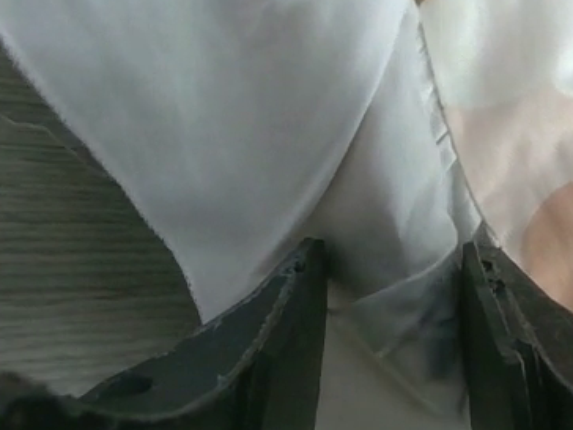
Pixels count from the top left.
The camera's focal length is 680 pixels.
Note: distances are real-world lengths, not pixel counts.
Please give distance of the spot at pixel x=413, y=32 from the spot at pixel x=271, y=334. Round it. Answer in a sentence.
My estimate is 7 cm.

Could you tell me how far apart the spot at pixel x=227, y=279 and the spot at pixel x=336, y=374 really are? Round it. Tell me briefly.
About 3 cm apart.

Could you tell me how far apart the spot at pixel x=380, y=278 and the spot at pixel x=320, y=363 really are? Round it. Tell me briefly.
Around 2 cm, point to point.

